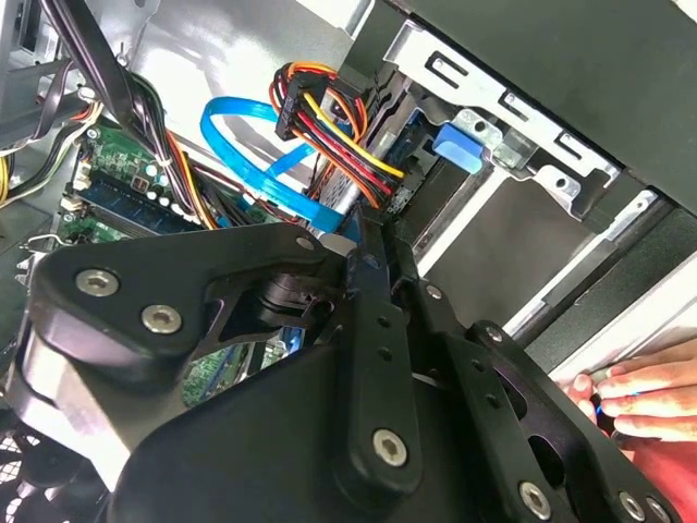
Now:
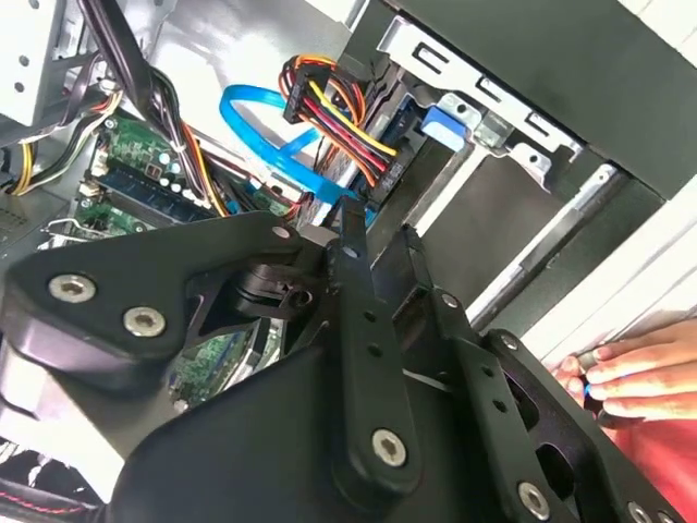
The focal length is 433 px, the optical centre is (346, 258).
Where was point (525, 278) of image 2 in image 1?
[549, 314]
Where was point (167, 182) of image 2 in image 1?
[154, 196]
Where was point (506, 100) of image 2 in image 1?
[534, 119]
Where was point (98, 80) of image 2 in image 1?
[78, 87]
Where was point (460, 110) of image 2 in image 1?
[478, 128]
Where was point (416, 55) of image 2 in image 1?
[429, 66]
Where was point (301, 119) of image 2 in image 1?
[294, 135]
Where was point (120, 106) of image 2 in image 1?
[103, 114]
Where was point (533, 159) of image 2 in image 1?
[560, 183]
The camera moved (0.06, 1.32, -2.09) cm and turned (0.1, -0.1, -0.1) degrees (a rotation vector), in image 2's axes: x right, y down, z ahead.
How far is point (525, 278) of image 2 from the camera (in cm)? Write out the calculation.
Match in image 1: (549, 314)
Lens distortion: small
Corrected for the turn = (549, 314) rotated by (-0.1, 0.1, 0.1) degrees = (550, 315)
Shift in y = 315 - 278 = 37 px
Pixels from centre = 315 - 258 = 57 px
Depth = (focal length * move down - pixels from centre * move ahead) / shift = (433 * 1.32 - 57 * (-2.09)) / 37 = (571.56 - (-119.13)) / 37 = 690.69 / 37 = 18.7 cm
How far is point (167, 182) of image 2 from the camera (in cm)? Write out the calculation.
Match in image 1: (154, 196)
Lens distortion: small
Corrected for the turn = (154, 196) rotated by (-0.1, 0.1, 0.1) degrees = (155, 196)
Shift in y = 196 - 182 = 14 px
Pixels from centre = 196 - 258 = -62 px
Depth = (focal length * move down - pixels from centre * move ahead) / shift = (433 * 1.32 - (-62) * (-2.09)) / 14 = (571.56 - 129.58) / 14 = 441.98 / 14 = 31.6 cm
